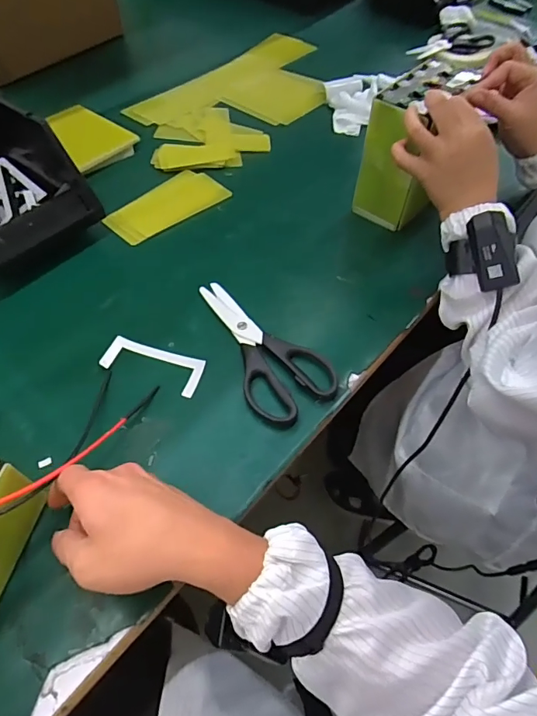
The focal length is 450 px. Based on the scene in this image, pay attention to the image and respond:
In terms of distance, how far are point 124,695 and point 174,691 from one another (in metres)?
0.045

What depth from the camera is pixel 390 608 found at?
0.964ft

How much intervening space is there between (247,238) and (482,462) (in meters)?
0.398

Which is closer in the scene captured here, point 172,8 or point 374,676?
point 374,676

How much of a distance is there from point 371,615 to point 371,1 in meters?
1.128

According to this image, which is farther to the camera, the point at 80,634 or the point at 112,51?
the point at 112,51

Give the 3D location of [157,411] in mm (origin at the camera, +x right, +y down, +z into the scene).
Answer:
(-103, 50, 412)

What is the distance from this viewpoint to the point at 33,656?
0.300 meters

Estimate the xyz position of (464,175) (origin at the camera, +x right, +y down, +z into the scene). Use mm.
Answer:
(187, -175, 427)

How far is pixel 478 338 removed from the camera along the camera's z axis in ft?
1.391

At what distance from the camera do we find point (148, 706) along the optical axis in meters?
0.388

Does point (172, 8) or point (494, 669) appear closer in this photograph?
point (494, 669)

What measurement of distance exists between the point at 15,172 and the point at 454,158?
0.513m

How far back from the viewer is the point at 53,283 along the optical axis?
499 mm

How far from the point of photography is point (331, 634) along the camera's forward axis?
27.8 centimetres

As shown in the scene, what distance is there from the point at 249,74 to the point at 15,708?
2.850 feet

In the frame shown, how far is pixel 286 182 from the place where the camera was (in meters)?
0.614

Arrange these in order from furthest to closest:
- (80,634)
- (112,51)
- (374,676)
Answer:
(112,51) → (80,634) → (374,676)

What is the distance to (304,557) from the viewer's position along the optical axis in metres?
0.281

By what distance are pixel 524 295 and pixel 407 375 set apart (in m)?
0.226

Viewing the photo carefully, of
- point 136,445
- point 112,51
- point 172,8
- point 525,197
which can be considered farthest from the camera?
point 172,8

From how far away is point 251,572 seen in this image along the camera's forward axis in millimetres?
268

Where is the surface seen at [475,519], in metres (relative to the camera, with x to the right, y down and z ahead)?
(0.275, 0.215, 0.595)
